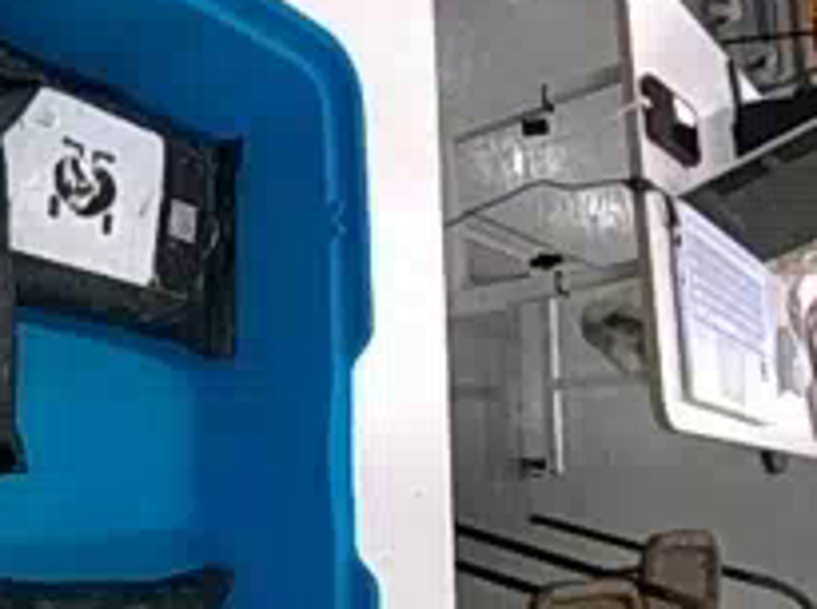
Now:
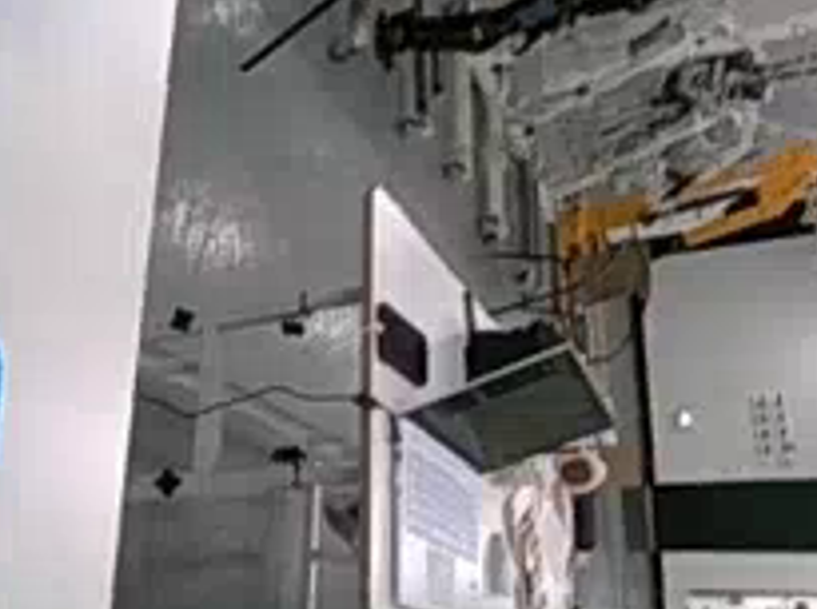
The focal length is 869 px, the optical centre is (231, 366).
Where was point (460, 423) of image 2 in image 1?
[743, 201]
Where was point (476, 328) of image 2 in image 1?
[743, 100]
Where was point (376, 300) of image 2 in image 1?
[639, 72]
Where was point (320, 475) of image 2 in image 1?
[581, 279]
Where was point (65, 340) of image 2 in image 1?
[372, 103]
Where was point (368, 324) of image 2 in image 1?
[632, 101]
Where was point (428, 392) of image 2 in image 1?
[703, 170]
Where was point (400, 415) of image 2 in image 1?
[676, 197]
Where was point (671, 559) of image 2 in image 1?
out of view
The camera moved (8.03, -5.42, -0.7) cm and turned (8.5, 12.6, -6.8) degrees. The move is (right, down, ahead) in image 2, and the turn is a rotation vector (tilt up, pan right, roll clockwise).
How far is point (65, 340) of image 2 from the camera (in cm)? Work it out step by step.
Match in image 1: (372, 103)
Lens distortion: small
Without the rotation = (372, 103) rotated by (-8.5, -12.6, 6.8) degrees = (200, 248)
Disparity in x = 200 - 65 = 135 px
Pixels from centre = 200 - 231 = -31 px
Depth = (focal length · move right - pixels from centre · move ahead) / disparity = (869 · 8.03 - (-31) · (-0.7)) / 135 = (6978.07 - 21.7) / 135 = 6956.37 / 135 = 51.5 cm
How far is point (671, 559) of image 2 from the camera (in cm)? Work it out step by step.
Match in image 1: out of view, so can't triangulate
Depth ≈ 775.2 cm
